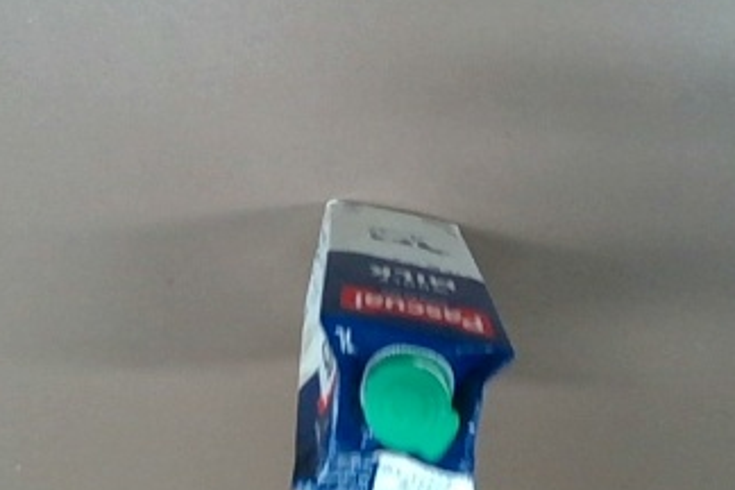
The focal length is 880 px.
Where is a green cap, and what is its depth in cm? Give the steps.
Pixel: (407, 382)
Opposite edges: (395, 447), (428, 350)
Span in the image = sqrt((428 - 395)^2 + (447 - 350)^2) = 102 px
True span: about 3.5 cm
Depth = focal length * true span / span in the image = 880 * 3.5 / 102 = 30.2 cm
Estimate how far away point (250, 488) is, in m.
0.542
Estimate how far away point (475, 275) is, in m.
0.397
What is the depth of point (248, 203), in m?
0.497
